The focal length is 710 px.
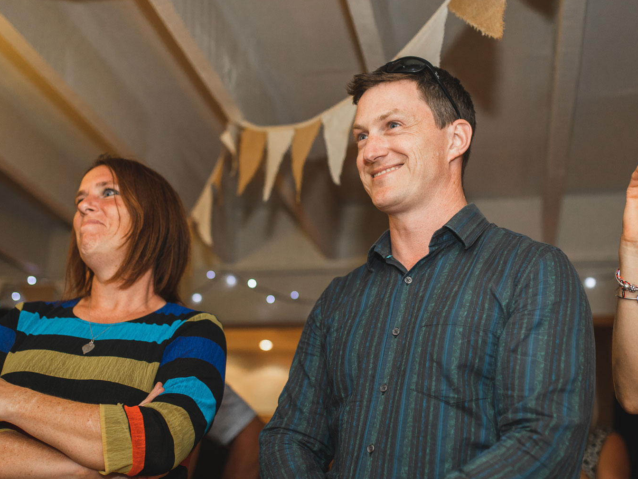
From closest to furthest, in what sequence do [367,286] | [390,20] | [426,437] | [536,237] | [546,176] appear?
[426,437]
[367,286]
[390,20]
[546,176]
[536,237]

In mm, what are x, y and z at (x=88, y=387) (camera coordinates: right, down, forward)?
(-442, 283, 1352)

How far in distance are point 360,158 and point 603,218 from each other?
381 centimetres

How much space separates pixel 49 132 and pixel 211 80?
1651 mm

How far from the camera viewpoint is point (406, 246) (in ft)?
4.59

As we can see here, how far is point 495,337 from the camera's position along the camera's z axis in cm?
115

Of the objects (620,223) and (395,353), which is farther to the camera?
(620,223)

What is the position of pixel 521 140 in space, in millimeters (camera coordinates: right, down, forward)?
(1201, -583, 4179)

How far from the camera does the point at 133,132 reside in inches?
155

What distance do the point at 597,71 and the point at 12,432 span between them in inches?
125

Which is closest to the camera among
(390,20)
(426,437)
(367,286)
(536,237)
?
(426,437)

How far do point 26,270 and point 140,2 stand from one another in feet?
10.2

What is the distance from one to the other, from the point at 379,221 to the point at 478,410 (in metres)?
4.10

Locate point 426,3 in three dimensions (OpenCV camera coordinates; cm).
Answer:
(47, -102, 308)

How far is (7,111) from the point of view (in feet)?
13.3

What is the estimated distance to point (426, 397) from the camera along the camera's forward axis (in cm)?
115

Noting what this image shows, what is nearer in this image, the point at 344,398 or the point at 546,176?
the point at 344,398

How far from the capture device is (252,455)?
228cm

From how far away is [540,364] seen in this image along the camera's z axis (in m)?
1.06

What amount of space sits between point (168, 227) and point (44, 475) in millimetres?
663

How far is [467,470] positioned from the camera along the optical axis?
3.22 feet

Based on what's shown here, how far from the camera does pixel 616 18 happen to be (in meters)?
3.11

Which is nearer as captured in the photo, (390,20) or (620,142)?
(390,20)
